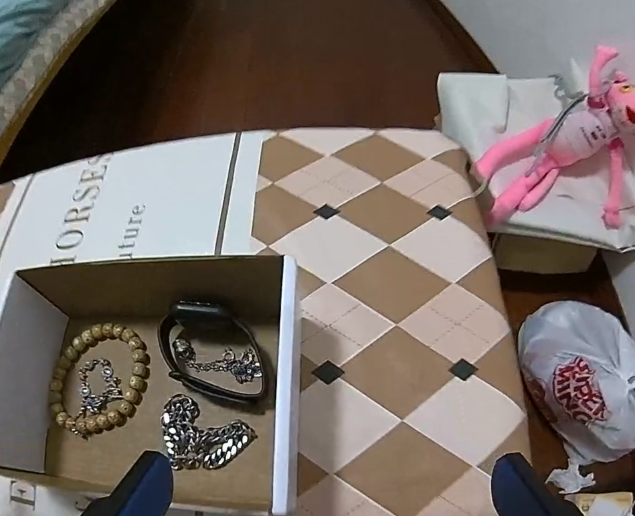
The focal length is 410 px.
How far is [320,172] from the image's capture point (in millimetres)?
320

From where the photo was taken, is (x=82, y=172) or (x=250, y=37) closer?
(x=82, y=172)

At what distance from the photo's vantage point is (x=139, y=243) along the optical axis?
29.0 centimetres

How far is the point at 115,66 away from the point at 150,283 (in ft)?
4.900

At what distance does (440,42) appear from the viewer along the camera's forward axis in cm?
130.7

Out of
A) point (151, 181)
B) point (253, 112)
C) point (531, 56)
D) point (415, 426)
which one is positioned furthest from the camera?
point (253, 112)

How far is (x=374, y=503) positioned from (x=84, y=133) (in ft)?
4.231

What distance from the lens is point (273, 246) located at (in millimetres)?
283

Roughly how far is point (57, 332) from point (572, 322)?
71.1cm

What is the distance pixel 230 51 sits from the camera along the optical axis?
50.25 inches

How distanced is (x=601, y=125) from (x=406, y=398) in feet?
2.082

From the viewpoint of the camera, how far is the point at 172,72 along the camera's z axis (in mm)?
1226

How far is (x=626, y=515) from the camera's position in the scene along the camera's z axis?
0.398 meters

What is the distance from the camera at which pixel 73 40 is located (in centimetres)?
71.5

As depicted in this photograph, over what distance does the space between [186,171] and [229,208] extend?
0.063 metres

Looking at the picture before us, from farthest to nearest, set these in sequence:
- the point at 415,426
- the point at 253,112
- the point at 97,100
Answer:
the point at 97,100 > the point at 253,112 > the point at 415,426

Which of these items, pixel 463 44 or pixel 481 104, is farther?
pixel 463 44

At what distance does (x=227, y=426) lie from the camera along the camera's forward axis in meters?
0.214

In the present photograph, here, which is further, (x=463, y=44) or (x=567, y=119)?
(x=463, y=44)

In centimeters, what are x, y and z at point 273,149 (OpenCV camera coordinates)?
(-3.6, -9.2, 33.5)

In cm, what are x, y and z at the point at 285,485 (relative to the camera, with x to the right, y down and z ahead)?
(-1.3, 8.6, 13.9)

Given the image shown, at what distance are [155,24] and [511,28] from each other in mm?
1386

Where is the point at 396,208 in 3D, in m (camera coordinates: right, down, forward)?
(0.057, -0.037, 0.298)
